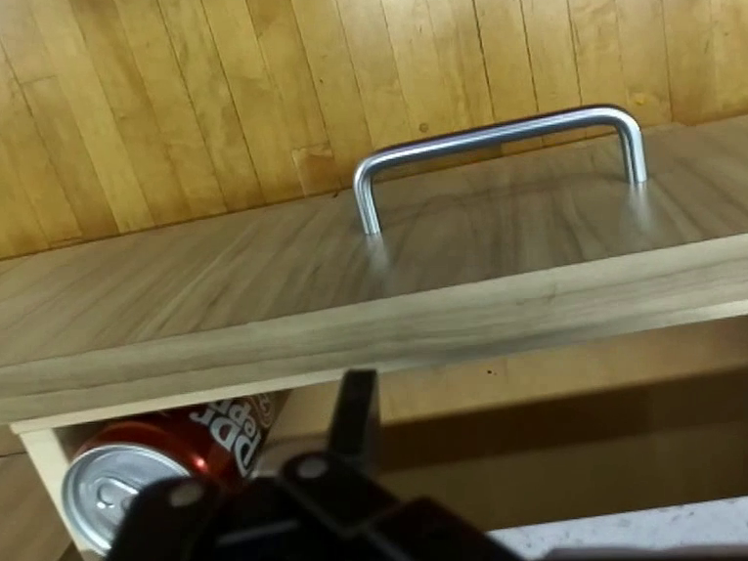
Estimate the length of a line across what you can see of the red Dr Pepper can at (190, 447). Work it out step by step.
Real span ≈ 9.6 cm
Edges: (63, 510), (282, 403)
Span in pixels = √((282 − 63)² + (510 − 403)²) = 244 px
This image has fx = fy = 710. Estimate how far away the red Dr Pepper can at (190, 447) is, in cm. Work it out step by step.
Depth = focal length × real span ÷ span in pixels = 710 × 9.6 ÷ 244 = 27.9 cm
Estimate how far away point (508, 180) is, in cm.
30.8
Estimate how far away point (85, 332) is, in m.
0.24
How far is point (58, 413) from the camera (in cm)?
23.3
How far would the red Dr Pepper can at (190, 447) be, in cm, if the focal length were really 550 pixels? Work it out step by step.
Depth = focal length × real span ÷ span in pixels = 550 × 9.6 ÷ 244 = 21.6 cm
